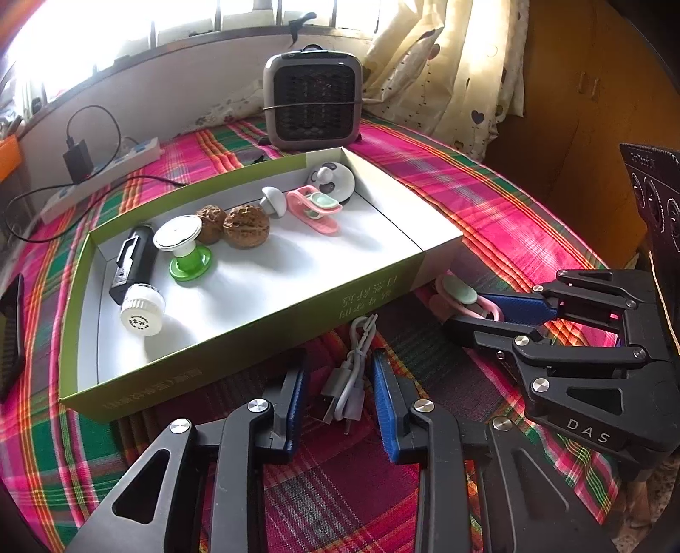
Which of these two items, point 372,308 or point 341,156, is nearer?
point 372,308

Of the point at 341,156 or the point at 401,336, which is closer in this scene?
the point at 401,336

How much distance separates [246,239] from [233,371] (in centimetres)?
8.7

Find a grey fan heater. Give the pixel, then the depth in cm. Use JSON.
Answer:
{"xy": [315, 102], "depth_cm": 24.7}

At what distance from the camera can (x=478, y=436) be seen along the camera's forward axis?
0.07 meters

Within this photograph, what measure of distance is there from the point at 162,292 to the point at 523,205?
0.39 meters

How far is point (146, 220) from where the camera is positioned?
6.36 inches

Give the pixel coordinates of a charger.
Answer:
(78, 161)

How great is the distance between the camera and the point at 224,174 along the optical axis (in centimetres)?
18.0

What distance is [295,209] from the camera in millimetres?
199

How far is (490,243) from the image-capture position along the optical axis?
0.663 ft

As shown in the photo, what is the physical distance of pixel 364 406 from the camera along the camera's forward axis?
0.375 ft

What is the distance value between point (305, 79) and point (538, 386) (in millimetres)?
332

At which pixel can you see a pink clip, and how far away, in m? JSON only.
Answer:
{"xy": [315, 211], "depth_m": 0.178}

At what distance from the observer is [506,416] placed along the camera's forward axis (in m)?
0.11

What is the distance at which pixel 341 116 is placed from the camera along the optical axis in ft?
0.87

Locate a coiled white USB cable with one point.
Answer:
[349,383]

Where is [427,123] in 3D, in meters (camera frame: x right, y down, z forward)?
(0.254, -0.481, 0.620)

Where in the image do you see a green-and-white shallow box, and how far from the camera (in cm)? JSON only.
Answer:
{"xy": [374, 294], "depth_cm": 13.5}

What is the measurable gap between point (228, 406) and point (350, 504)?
72 mm

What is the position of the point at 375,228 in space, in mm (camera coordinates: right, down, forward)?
(28, -46, 195)

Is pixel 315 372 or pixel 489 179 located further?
pixel 489 179
